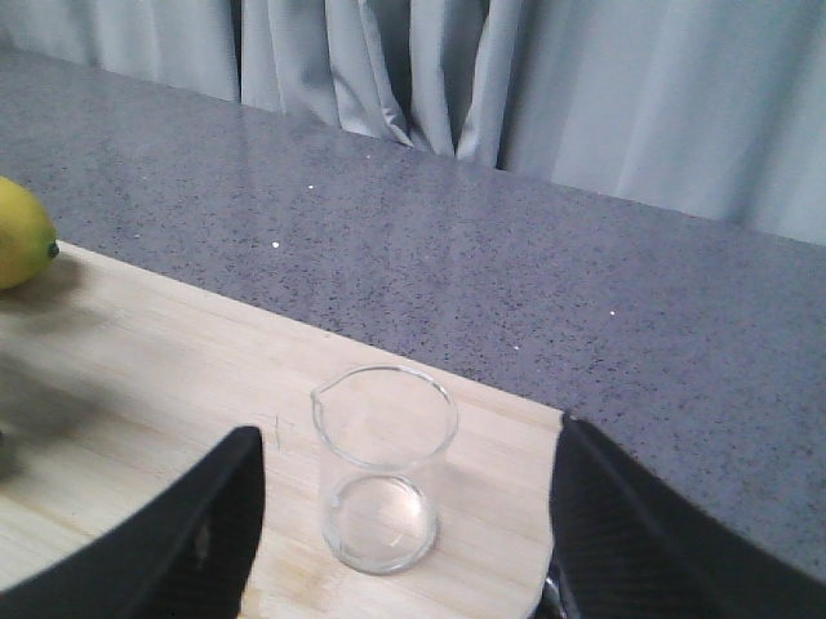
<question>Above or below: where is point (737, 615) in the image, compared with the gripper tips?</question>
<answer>Below.</answer>
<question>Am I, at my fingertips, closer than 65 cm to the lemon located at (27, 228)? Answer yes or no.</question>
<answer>Yes.</answer>
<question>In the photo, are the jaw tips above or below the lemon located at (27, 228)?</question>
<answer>Below.</answer>
